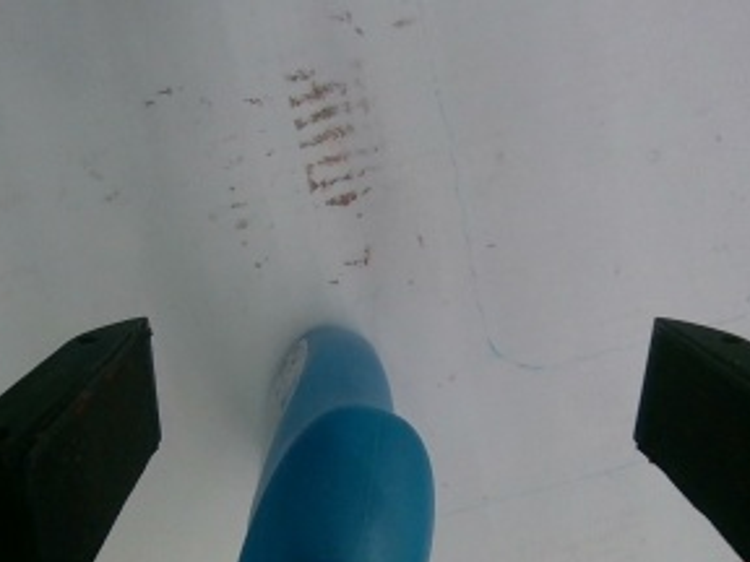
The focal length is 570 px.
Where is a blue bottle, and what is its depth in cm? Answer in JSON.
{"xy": [337, 542], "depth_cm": 14.0}
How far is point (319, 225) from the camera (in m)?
0.300
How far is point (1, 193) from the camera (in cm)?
28.5
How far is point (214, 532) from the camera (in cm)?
32.1
